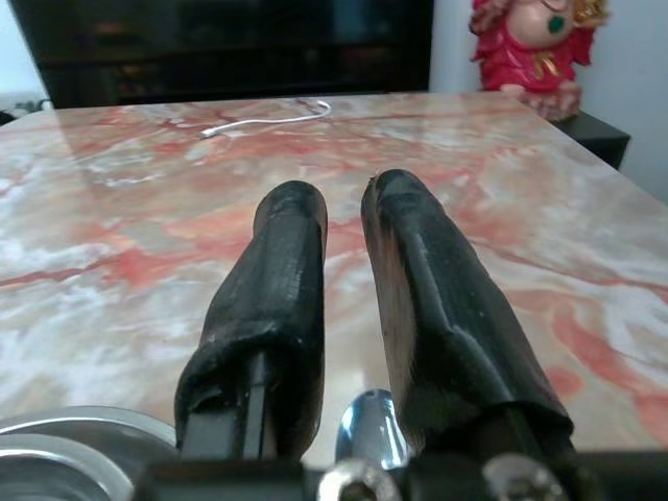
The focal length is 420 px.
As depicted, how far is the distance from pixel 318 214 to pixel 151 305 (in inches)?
9.85

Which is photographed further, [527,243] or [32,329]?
[527,243]

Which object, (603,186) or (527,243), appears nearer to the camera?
(527,243)

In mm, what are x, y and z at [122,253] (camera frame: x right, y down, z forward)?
(-180, 5, 363)

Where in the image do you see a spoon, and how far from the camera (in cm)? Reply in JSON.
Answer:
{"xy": [371, 432], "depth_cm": 19.0}

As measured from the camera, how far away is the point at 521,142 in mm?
555

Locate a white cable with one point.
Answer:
(265, 119)

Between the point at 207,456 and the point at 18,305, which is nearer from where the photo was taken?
the point at 207,456

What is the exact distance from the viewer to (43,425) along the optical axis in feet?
0.601

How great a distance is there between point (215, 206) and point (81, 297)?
0.515 feet

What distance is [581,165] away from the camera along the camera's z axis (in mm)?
485

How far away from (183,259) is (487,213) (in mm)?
278

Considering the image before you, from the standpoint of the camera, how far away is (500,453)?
2.59 inches

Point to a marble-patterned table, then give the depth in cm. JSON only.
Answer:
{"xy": [585, 261], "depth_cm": 32.4}

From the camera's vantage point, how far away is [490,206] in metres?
0.408

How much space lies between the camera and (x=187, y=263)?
34.4cm

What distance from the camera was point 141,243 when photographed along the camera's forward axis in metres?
0.375

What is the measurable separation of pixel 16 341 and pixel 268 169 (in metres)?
0.307

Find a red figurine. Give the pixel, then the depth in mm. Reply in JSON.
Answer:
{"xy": [526, 47], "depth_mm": 1072}

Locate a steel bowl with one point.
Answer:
(74, 439)

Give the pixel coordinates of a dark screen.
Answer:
(241, 41)

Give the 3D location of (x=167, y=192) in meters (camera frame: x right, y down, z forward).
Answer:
(-0.180, -0.061, 0.465)

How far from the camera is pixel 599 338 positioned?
25.7cm
